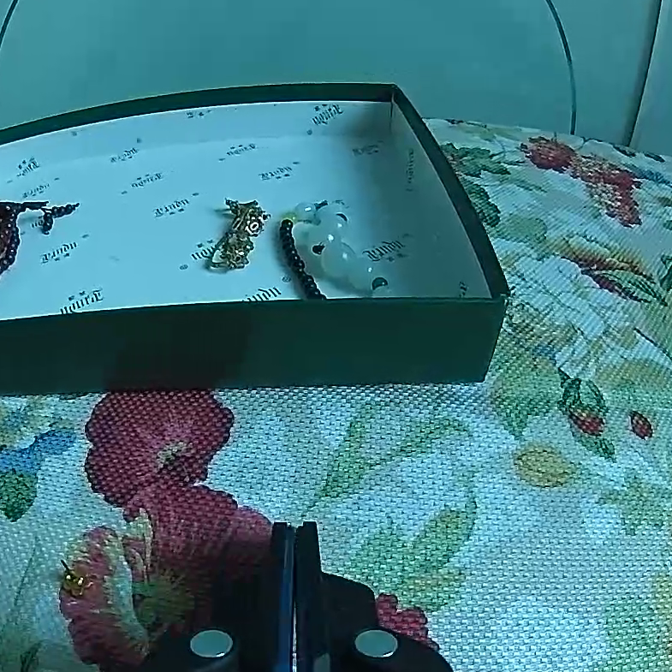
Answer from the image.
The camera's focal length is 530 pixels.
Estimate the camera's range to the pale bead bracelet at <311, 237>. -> 20.8 cm
